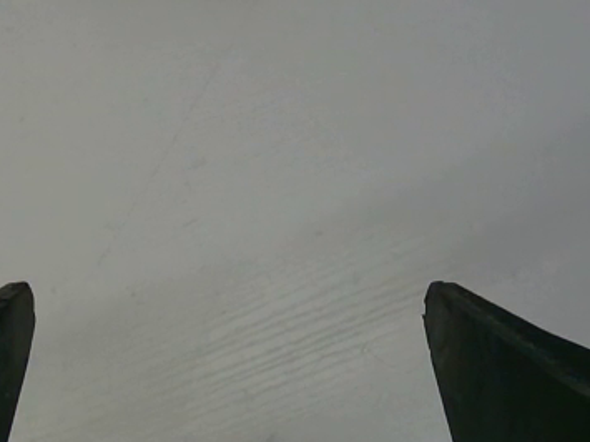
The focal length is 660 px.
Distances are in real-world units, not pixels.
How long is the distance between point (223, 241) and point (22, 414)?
130 mm

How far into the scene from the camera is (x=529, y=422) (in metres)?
0.102

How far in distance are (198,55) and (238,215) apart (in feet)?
0.334

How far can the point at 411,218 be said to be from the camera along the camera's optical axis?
33.1cm

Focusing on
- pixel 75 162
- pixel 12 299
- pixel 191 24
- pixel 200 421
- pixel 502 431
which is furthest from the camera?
pixel 191 24

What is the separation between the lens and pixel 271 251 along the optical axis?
33.1 centimetres

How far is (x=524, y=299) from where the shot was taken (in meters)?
0.314

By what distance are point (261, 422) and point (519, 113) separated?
202mm

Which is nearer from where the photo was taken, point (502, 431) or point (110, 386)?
point (502, 431)

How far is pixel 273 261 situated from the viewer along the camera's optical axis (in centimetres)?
32.9

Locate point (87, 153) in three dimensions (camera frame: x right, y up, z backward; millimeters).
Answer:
(-116, 38, -357)

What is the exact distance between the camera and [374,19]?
371mm

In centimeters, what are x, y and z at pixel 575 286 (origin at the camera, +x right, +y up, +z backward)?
(13.0, -3.0, -31.5)

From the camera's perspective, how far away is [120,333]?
32.2 centimetres

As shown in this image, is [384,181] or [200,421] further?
[384,181]

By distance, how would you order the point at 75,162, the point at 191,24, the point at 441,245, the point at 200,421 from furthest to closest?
the point at 191,24
the point at 75,162
the point at 441,245
the point at 200,421

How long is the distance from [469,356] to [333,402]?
0.189m

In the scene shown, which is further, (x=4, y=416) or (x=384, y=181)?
(x=384, y=181)

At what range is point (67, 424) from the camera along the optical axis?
30.8cm

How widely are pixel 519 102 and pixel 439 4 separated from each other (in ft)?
0.240

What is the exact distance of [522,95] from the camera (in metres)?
0.349

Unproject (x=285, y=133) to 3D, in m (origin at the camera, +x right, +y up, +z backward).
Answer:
(-0.006, 0.047, -0.351)
